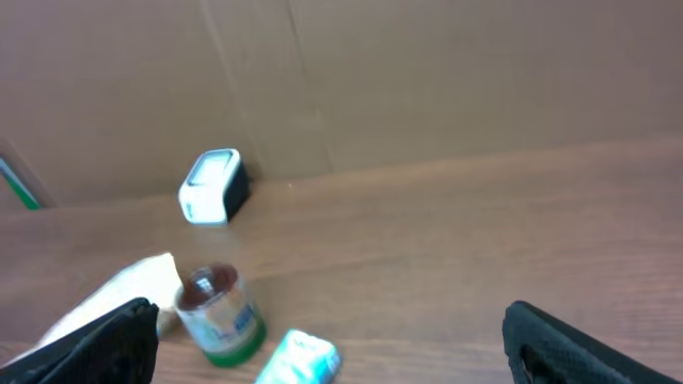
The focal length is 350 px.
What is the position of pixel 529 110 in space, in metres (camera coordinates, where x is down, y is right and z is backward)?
(-0.131, 0.313, -0.562)

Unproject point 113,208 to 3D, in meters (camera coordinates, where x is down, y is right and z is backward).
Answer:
(0.040, -0.507, -0.775)

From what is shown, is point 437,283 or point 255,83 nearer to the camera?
point 437,283

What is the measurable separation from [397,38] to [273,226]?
35.6cm

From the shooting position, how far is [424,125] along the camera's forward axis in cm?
60.5

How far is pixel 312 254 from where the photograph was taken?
475 millimetres

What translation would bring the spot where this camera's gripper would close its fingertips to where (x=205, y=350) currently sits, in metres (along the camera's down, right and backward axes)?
(0.122, -0.131, -0.243)

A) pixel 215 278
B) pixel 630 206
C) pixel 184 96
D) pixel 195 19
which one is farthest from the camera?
pixel 184 96

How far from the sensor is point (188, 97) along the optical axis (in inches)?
26.09

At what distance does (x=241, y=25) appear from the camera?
1.881 ft

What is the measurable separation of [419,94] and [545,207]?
0.860 feet

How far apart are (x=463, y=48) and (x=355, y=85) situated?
0.179m

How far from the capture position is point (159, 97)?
676 mm

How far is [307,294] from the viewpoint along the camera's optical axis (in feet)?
1.346

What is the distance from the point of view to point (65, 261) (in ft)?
2.001

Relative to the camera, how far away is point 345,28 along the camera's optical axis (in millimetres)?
547

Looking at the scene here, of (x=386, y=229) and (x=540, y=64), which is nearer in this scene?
(x=386, y=229)

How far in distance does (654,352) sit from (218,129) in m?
0.687

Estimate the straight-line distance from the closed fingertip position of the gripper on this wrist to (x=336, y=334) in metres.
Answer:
0.282

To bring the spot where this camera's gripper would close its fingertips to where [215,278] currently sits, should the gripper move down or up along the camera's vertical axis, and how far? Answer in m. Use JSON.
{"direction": "down", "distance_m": 0.052}

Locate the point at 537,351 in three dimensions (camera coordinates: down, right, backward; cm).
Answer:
(3.7, 4.6, -7.9)

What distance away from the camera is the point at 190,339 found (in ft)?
1.280

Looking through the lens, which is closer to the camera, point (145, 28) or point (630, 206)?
point (630, 206)

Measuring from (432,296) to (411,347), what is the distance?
0.215 ft

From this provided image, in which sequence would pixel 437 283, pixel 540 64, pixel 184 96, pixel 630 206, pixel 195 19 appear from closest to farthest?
pixel 437 283
pixel 630 206
pixel 540 64
pixel 195 19
pixel 184 96

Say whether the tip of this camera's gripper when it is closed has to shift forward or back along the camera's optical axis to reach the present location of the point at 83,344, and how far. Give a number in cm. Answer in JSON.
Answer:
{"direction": "back", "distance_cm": 2.6}

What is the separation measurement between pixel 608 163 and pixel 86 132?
39.06 inches
